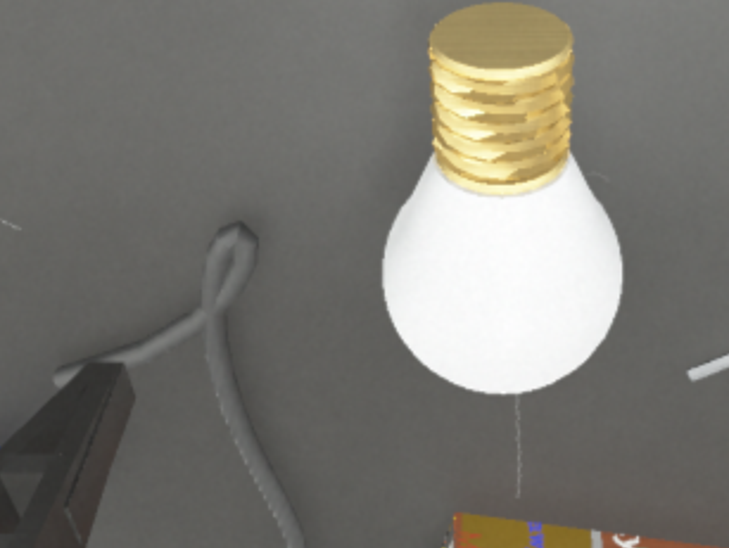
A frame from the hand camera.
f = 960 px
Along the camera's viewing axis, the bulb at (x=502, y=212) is 171 mm out.
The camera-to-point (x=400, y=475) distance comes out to 295 mm.
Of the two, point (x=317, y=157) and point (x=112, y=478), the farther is point (x=112, y=478).
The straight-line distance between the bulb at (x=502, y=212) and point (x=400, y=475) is 144 mm.
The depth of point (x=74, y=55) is 204 mm.
